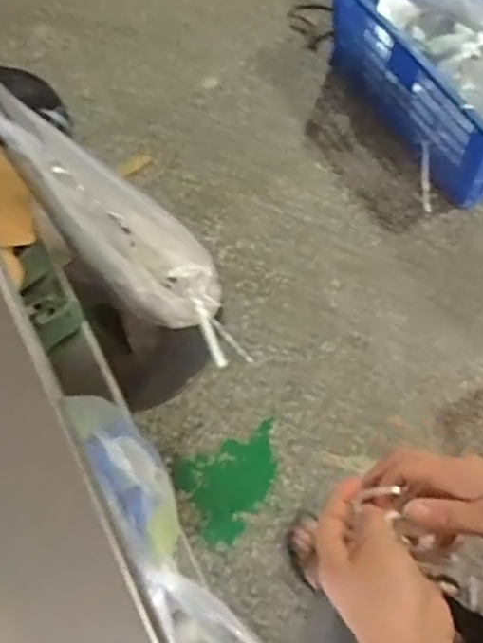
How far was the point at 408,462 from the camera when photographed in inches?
17.52

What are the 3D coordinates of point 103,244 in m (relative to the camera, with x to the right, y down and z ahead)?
(-0.193, -0.118, 0.975)

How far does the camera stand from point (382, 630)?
38.0 cm

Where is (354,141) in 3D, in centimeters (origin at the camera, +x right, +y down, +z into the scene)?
(28.9, -46.2, 159.0)

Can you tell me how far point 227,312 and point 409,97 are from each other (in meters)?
0.645

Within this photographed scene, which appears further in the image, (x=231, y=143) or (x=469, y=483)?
(x=231, y=143)

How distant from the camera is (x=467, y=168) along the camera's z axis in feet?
4.457

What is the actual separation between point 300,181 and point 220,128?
25.6 cm

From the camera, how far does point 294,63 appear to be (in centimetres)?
169.4

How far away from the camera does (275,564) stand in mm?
1275

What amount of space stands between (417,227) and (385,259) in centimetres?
11.4

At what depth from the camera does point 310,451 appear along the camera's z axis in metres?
1.322

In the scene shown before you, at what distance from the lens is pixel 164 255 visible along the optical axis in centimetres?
107.6

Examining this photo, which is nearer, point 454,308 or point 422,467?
point 422,467

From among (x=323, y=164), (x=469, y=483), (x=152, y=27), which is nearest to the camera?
(x=469, y=483)

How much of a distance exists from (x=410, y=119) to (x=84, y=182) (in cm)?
82.7

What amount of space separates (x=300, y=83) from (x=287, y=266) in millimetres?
541

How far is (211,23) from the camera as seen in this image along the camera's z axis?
5.610ft

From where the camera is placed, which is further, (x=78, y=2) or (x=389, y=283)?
(x=78, y=2)

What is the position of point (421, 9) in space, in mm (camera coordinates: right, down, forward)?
(440, -768, 1477)

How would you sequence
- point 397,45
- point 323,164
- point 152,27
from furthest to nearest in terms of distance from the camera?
point 152,27
point 323,164
point 397,45

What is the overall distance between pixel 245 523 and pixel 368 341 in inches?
17.39

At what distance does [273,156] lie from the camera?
1611 mm
